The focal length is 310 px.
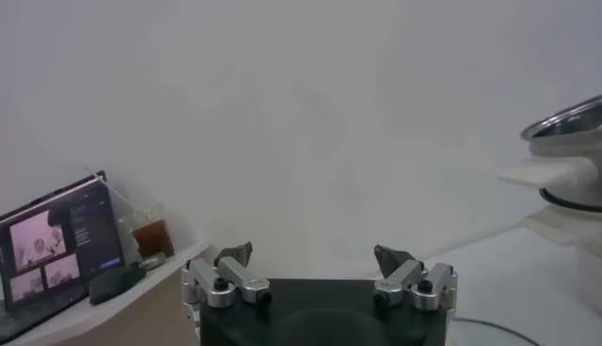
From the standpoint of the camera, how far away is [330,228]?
2.194 ft

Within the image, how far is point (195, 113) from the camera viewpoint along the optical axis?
2.293ft

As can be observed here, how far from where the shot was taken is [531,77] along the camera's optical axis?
584mm

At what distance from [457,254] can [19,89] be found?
108.5 cm

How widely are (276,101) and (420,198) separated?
0.36 m

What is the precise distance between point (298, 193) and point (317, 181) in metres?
0.05

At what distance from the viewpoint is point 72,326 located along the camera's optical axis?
410 mm

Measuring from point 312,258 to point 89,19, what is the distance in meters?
0.76

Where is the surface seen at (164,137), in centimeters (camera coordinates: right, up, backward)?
(-31.8, 9.4, -71.7)

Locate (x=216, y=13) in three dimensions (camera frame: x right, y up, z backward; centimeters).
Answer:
(-18.4, 35.9, -67.4)

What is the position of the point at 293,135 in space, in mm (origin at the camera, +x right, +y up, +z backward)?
(-15, 90, -665)

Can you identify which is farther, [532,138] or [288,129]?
[288,129]

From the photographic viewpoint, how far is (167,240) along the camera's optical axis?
27.49 inches

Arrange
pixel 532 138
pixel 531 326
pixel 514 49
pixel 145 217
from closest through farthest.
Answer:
pixel 532 138, pixel 531 326, pixel 514 49, pixel 145 217

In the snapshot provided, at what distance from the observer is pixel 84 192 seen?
75.2 cm

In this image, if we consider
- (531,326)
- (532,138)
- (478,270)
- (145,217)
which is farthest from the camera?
(145,217)

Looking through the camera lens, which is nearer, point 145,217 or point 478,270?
point 478,270

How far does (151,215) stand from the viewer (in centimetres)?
71.5

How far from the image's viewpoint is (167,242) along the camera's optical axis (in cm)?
69.7

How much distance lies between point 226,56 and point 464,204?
1.927 feet

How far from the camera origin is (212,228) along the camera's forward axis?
0.72 meters

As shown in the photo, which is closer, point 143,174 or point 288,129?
point 288,129

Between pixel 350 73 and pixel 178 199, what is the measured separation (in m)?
0.48
